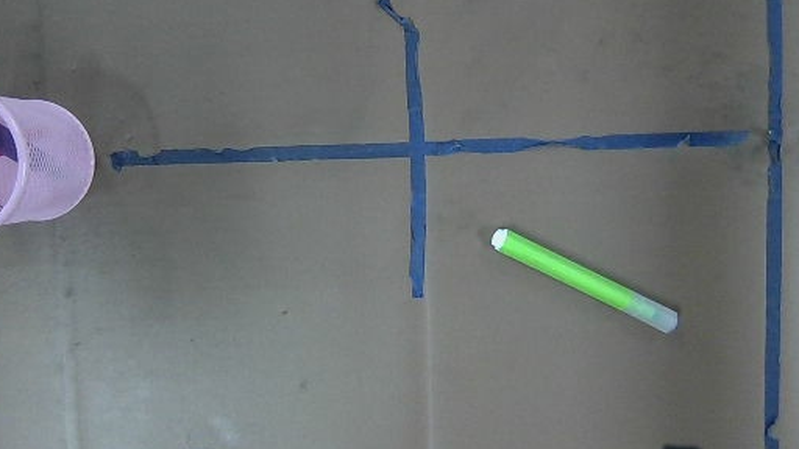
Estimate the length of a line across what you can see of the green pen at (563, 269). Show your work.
True span: about 13.6 cm
Endpoints: (493, 235), (676, 325)
Span in pixels = sqrt((676 - 493)^2 + (325 - 235)^2) = 204 px
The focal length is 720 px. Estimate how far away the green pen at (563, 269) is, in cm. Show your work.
Depth = focal length * true span / span in pixels = 720 * 13.6 / 204 = 48.0 cm
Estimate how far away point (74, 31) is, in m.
0.489
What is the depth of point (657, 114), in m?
0.482
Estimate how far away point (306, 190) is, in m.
0.492
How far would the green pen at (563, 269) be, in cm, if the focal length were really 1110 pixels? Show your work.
Depth = focal length * true span / span in pixels = 1110 * 13.6 / 204 = 74.0 cm
